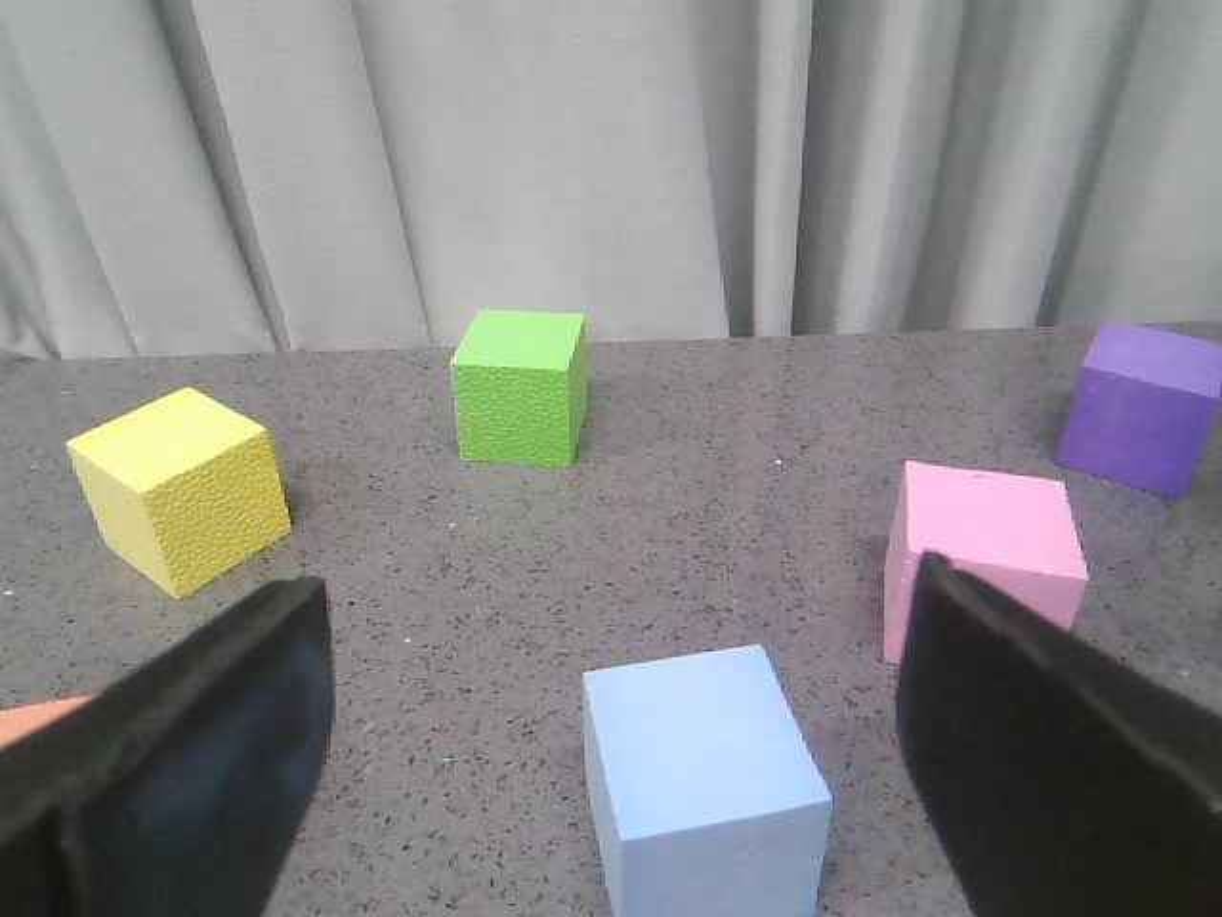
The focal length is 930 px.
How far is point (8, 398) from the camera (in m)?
0.562
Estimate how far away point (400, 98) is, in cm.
54.3
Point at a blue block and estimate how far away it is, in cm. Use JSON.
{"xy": [711, 801], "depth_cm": 26.3}
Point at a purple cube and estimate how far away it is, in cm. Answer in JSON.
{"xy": [1148, 396], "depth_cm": 45.1}
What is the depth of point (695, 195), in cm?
56.9
